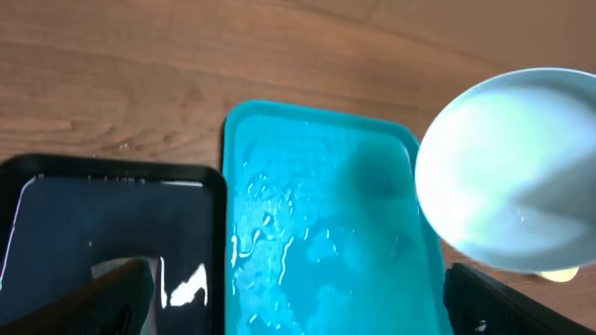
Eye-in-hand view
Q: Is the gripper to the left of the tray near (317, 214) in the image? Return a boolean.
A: True
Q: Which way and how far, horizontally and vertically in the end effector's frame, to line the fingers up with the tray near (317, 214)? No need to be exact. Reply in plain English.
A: The gripper should go 2 cm to the right and 15 cm down.
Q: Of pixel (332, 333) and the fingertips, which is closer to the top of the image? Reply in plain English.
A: The fingertips are closer to the top edge than pixel (332, 333).
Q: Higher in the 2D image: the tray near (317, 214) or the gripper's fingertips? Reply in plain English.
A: In the 2D image, the tray near (317, 214) appears higher than the gripper's fingertips.
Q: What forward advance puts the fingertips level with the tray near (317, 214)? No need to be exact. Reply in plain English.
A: 24 cm.
